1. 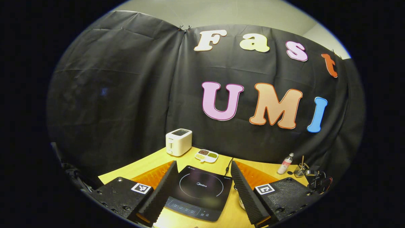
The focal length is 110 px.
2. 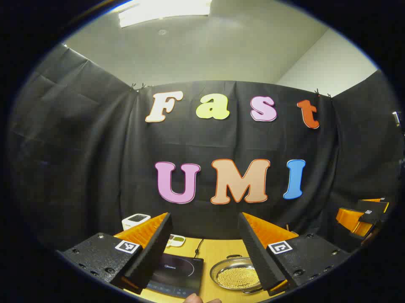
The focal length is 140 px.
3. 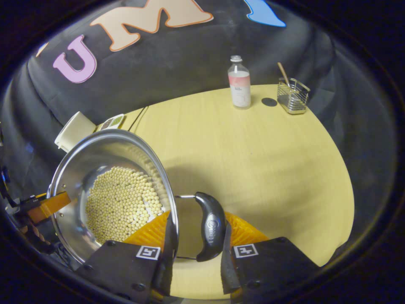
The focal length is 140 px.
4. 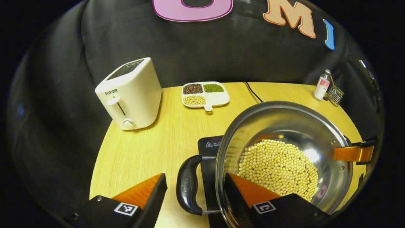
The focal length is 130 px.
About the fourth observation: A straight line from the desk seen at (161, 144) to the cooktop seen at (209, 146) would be 0.121 metres long.
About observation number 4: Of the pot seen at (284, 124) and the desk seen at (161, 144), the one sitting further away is the desk.
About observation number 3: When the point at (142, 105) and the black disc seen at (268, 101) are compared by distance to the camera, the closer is the black disc seen at (268, 101).
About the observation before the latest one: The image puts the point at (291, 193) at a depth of 0.185 metres.
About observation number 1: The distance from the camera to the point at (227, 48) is 0.716 metres.
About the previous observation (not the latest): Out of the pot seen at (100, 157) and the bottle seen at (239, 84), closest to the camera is the pot.
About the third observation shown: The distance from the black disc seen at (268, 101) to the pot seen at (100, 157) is 0.446 metres.
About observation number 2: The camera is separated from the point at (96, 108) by 0.717 metres.
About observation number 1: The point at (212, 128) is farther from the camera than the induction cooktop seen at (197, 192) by 0.472 metres.
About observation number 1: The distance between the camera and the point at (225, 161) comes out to 0.684 metres.
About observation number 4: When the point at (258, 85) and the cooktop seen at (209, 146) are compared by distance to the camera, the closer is the cooktop seen at (209, 146).
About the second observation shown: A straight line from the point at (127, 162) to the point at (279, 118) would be 1.143 metres long.
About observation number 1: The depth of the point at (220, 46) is 0.740 metres.
